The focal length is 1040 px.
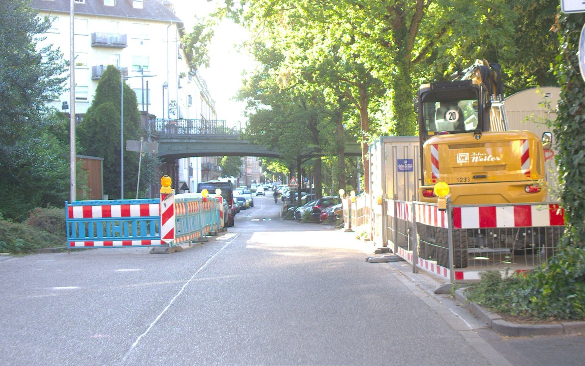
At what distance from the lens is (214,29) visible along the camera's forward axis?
25.0 meters

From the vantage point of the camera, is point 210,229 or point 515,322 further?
point 210,229

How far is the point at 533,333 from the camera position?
29.3ft

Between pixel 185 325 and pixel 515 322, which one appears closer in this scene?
pixel 515 322

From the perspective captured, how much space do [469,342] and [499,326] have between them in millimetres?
556

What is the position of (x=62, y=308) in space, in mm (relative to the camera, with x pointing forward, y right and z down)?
(11769, -2567, 1443)

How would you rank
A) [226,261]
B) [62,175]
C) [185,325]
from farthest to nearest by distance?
1. [62,175]
2. [226,261]
3. [185,325]

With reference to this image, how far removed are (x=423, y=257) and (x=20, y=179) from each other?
2265 cm

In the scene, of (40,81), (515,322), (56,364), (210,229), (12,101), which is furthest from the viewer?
(40,81)

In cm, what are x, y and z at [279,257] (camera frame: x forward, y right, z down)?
(1889, -20, 141)

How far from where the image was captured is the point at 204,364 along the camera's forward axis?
321 inches

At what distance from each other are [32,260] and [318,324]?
10279 millimetres

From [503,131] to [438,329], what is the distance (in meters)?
8.64

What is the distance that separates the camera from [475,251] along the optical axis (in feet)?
50.4

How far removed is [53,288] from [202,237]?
10.3 m

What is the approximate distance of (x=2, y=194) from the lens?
106ft

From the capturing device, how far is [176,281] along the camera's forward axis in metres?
14.3

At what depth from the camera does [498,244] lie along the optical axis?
1538cm

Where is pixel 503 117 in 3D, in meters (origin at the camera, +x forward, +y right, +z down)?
(17.62, 3.59, -1.04)

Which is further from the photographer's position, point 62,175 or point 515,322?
point 62,175

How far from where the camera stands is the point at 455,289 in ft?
39.4

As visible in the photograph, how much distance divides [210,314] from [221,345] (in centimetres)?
198

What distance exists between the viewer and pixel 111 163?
48195mm
